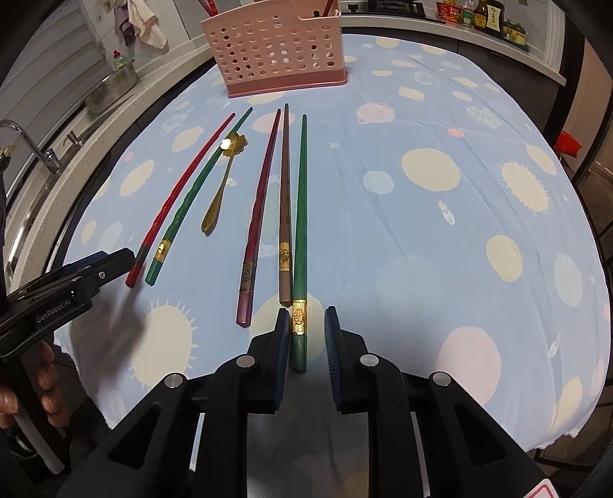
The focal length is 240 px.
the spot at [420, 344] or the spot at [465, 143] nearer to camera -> Going with the spot at [420, 344].
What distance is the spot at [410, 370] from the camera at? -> Approximately 106 mm.
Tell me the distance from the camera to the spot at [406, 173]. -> I'd estimate 166 mm.
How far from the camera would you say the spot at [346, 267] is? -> About 139 mm from the camera.
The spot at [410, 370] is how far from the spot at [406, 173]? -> It's about 140 mm.
